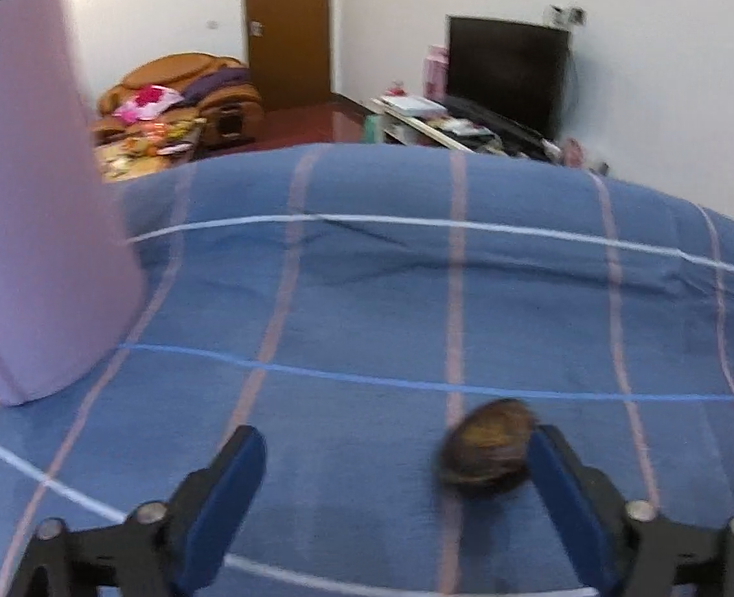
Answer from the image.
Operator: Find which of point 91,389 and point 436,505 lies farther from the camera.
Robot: Point 91,389
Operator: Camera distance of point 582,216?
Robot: 199mm
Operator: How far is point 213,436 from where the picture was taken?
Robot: 152mm
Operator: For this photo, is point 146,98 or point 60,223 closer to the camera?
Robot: Point 60,223
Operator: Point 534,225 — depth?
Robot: 201mm
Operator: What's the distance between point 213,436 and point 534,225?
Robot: 191mm
